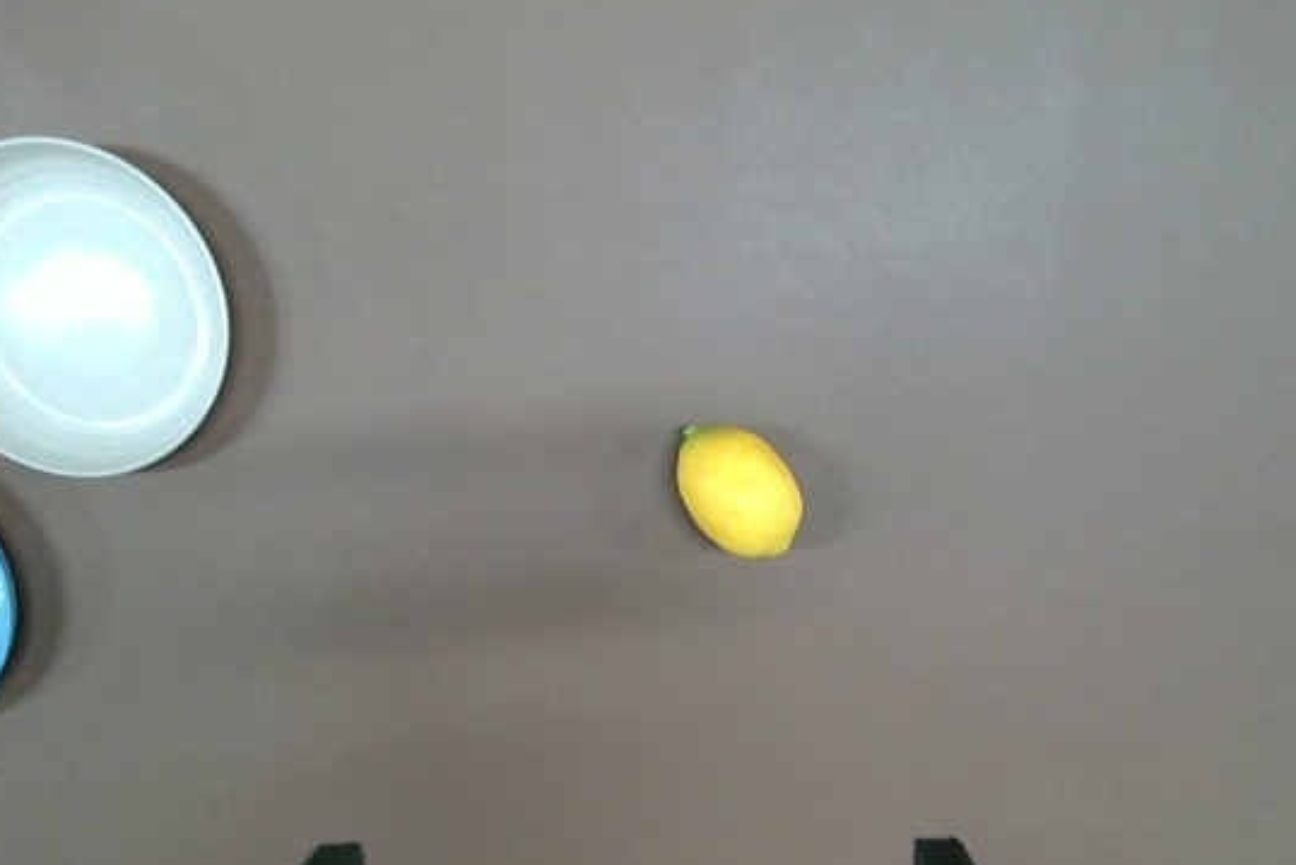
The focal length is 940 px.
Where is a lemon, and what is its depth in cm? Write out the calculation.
Position in the image: (738, 487)
Edges: (740, 427), (740, 555)
Span in pixels = 555 - 427 = 128 px
Physical span ≈ 7.4 cm
Distance from the camera = focal length * physical span / span in pixels = 940 * 7.4 / 128 = 54.3 cm
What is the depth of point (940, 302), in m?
0.561
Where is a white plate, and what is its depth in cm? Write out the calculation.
Position in the image: (75, 283)
Edges: (78, 143), (78, 475)
Span in pixels = 475 - 143 = 332 px
Physical span ≈ 20.0 cm
Distance from the camera = focal length * physical span / span in pixels = 940 * 20.0 / 332 = 56.6 cm
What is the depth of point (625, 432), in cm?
58.5
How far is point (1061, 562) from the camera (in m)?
0.596
